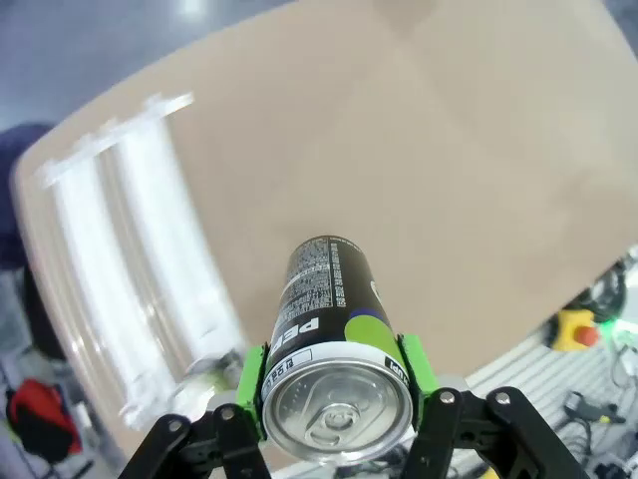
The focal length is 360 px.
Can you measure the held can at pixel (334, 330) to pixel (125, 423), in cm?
46.9cm
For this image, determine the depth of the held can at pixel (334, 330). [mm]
128mm
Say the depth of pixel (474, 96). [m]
0.460m
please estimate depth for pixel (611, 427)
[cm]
62.4cm
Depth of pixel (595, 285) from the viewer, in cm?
60.3cm
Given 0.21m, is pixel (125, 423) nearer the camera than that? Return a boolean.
False
